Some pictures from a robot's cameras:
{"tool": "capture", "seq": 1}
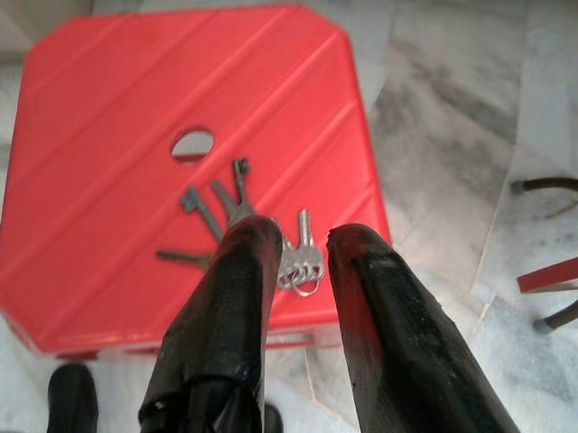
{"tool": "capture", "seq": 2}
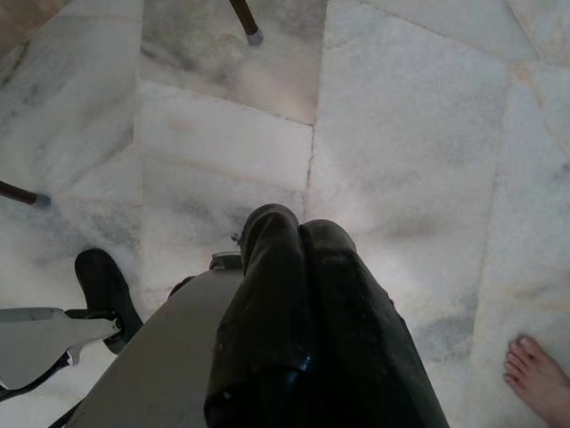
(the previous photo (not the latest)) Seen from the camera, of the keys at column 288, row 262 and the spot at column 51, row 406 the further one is the spot at column 51, row 406.
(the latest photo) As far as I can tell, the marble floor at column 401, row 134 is 24.1 inches from the camera.
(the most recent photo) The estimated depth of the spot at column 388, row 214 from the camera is 24.7 inches.
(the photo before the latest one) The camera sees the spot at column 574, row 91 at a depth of 32.7 inches.
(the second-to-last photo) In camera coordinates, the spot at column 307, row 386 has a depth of 24.1 inches.
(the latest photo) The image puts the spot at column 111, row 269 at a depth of 24.5 inches.
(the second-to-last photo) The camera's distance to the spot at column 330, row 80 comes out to 11.4 inches.
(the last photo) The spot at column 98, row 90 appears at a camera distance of 24.0 inches.
